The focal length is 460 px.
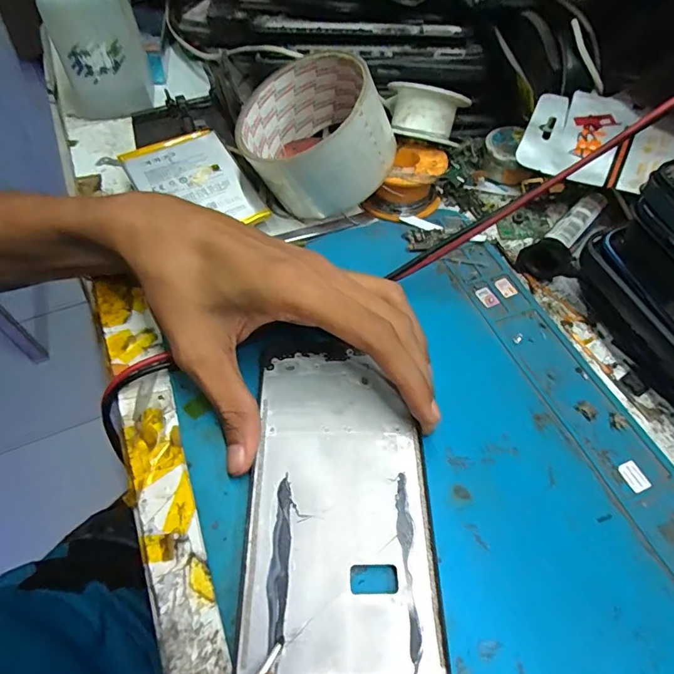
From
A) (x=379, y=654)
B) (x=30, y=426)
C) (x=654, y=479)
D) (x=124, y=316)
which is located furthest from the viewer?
(x=30, y=426)

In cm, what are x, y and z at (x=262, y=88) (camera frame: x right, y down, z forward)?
(-4.5, -15.0, 27.8)

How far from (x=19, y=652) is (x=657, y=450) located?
39.9cm

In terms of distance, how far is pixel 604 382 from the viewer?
0.758 feet

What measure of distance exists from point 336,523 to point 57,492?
1.305 metres

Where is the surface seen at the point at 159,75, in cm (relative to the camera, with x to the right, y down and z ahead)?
(-15.0, -22.1, 39.0)

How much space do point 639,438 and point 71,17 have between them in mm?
421

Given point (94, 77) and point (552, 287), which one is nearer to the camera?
point (552, 287)

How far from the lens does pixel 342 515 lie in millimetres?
183

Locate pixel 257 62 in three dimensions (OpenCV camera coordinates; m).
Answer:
(-0.055, -0.190, 0.319)

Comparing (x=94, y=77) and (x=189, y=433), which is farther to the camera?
(x=94, y=77)

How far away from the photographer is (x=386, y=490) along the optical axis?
18.9 centimetres

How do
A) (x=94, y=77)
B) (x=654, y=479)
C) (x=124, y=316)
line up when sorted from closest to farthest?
(x=654, y=479) < (x=124, y=316) < (x=94, y=77)

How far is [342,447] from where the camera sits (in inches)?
7.81

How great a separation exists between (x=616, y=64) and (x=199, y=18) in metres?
0.325

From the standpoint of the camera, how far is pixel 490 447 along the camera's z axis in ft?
0.679

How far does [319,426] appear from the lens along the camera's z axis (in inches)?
8.02

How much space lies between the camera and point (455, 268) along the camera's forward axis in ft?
0.895

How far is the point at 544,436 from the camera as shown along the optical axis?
0.211 metres

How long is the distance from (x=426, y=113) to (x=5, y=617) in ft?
1.406

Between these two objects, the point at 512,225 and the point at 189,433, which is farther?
the point at 512,225

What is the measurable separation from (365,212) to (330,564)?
21.0cm

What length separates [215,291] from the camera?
19.0 cm
